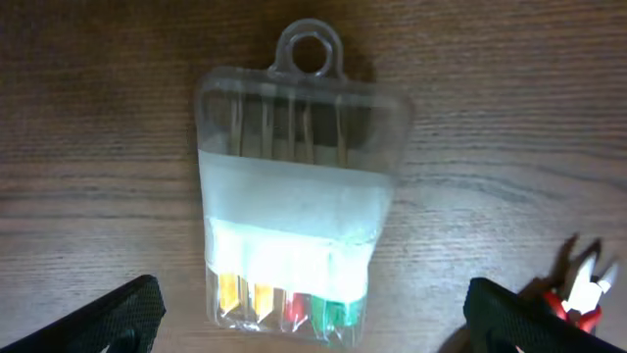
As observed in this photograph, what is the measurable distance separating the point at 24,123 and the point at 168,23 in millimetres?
78

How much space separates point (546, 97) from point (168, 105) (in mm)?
151

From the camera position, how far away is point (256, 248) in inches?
4.58

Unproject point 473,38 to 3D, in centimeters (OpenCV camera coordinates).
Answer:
(6.1, -5.1, 11.7)

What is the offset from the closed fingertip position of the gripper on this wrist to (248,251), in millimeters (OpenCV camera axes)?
(-23, -7, 22)

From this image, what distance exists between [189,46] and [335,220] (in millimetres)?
86

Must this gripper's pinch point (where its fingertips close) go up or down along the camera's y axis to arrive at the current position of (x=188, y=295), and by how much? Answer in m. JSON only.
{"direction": "down", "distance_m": 0.027}

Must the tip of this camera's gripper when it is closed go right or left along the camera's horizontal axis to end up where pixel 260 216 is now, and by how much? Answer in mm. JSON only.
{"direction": "left", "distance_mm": 17}

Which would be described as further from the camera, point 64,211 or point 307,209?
point 64,211

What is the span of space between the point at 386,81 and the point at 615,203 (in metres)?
0.12

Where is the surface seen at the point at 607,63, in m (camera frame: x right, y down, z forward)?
(0.112, -0.042, 0.118)

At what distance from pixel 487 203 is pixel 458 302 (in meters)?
0.06

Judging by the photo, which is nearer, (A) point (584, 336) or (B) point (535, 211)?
(A) point (584, 336)

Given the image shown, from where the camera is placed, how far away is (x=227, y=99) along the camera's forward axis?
122mm

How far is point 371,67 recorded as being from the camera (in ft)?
0.40

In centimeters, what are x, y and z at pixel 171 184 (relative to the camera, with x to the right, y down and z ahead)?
(-6.2, 0.4, 14.2)

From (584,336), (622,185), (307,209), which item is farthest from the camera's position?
(622,185)

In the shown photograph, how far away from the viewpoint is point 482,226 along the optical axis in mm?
144

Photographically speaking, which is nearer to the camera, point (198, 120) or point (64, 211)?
point (198, 120)

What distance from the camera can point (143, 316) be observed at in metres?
0.09

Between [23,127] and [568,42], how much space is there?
22.2 cm

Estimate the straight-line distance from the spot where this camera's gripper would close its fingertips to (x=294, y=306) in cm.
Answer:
3.8

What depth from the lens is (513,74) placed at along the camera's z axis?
0.12 meters

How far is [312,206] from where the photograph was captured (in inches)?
4.22

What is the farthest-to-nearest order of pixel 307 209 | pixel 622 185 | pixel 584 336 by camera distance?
pixel 622 185
pixel 307 209
pixel 584 336

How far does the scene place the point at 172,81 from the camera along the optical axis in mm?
126

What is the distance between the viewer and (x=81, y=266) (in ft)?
0.52
